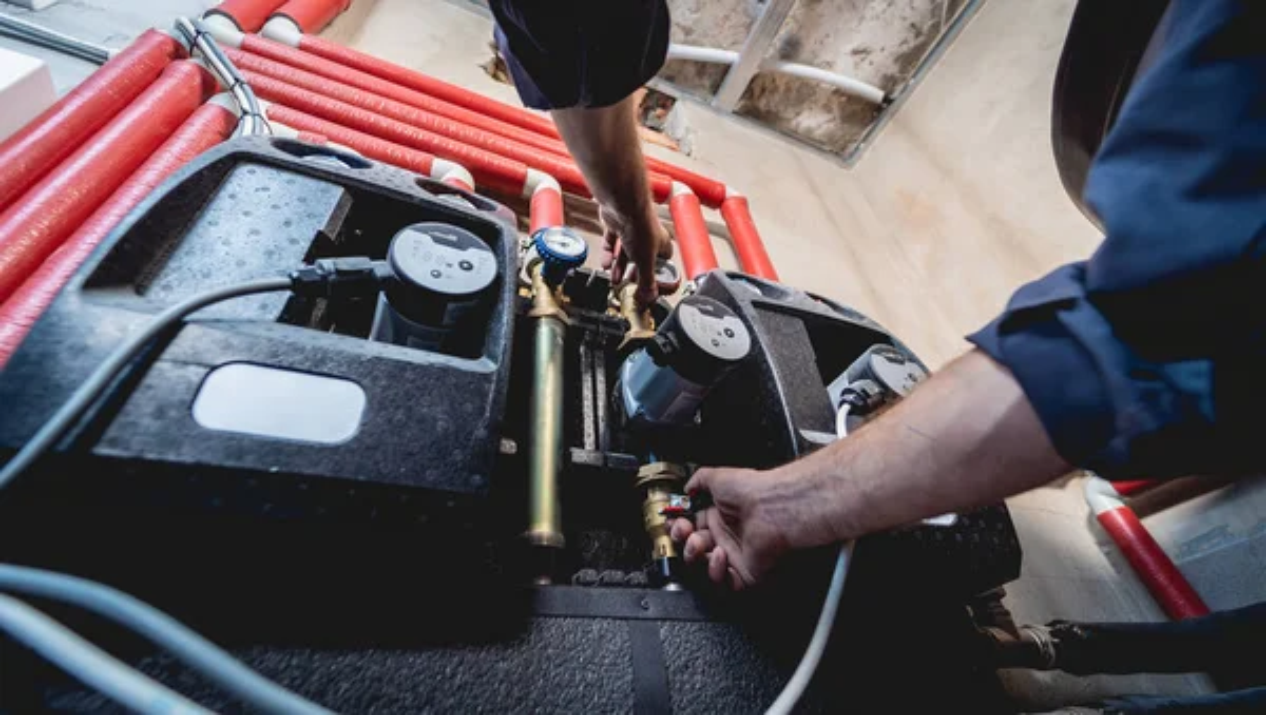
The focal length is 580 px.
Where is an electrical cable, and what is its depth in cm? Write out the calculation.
Position in the image: (226, 76)
Edges: (184, 17), (266, 133)
Span in pixels = √((266 - 184)² + (133 - 17)²) = 142 px
Actual span ≈ 18.6 cm
Depth = focal length · actual span / span in pixels = 580 · 18.6 / 142 = 76.0 cm
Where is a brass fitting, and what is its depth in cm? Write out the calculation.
Position in the image: (545, 416)
Edges: (539, 262), (545, 547)
Span in pixels = √((545 - 539)² + (547 - 262)²) = 285 px
Actual span ≈ 24.6 cm
Depth = focal length · actual span / span in pixels = 580 · 24.6 / 285 = 50.1 cm
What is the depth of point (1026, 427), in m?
0.322
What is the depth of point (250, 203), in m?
0.435
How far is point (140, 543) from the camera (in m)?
0.340
